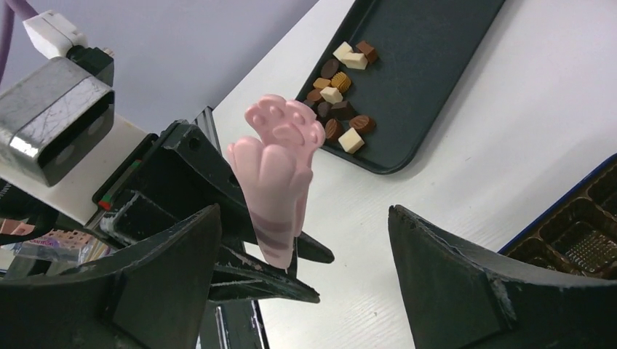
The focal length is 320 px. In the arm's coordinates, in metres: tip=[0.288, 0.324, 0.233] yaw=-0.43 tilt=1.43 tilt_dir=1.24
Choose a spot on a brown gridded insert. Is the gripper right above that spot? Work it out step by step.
Brown gridded insert: at (568, 245)
Spot straight below the gripper: (436, 281)
Error right in the picture: about 0.111 m
Error up in the picture: about 0.016 m
Picture right, in the arm's axes = (cos(yaw), sin(yaw)) = (cos(-0.43), sin(-0.43)) = (0.909, -0.417)
Picture up, in the arm's axes = (-sin(yaw), cos(yaw)) = (0.417, 0.909)
Move = error right * picture right + error up * picture up = 0.111 * (0.909, -0.417) + 0.016 * (0.417, 0.909) = (0.108, -0.032) m
Goal = tip + move = (0.288, 0.324) + (0.108, -0.032) = (0.396, 0.292) m
Distance to move = sqrt(0.108^2 + (-0.032)^2) = 0.113 m
Lined up (within 0.02 m)? 0.113 >= 0.02, so no
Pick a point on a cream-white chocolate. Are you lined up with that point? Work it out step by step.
Cream-white chocolate: at (350, 141)
Spot straight below the gripper: (436, 281)
Error right in the picture: about -0.072 m
Error up in the picture: about 0.186 m
Picture right, in the arm's axes = (cos(yaw), sin(yaw)) = (cos(-0.43), sin(-0.43)) = (0.909, -0.417)
Picture up, in the arm's axes = (-sin(yaw), cos(yaw)) = (0.417, 0.909)
Move = error right * picture right + error up * picture up = -0.072 * (0.909, -0.417) + 0.186 * (0.417, 0.909) = (0.012, 0.199) m
Goal = tip + move = (0.288, 0.324) + (0.012, 0.199) = (0.300, 0.523) m
Distance to move = sqrt(0.012^2 + 0.199^2) = 0.199 m
Lined up (within 0.02 m)? 0.199 >= 0.02, so no
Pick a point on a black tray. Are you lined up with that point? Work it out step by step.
Black tray: at (423, 33)
Spot straight below the gripper: (436, 281)
Error right in the picture: about 0.049 m (measured parallel to the ground, though from here the point appears left of the landing spot)
Error up in the picture: about 0.329 m
Picture right, in the arm's axes = (cos(yaw), sin(yaw)) = (cos(-0.43), sin(-0.43)) = (0.909, -0.417)
Picture up, in the arm's axes = (-sin(yaw), cos(yaw)) = (0.417, 0.909)
Move = error right * picture right + error up * picture up = 0.049 * (0.909, -0.417) + 0.329 * (0.417, 0.909) = (0.182, 0.279) m
Goal = tip + move = (0.288, 0.324) + (0.182, 0.279) = (0.470, 0.603) m
Distance to move = sqrt(0.182^2 + 0.279^2) = 0.333 m
Lined up (within 0.02 m)? 0.333 >= 0.02, so no
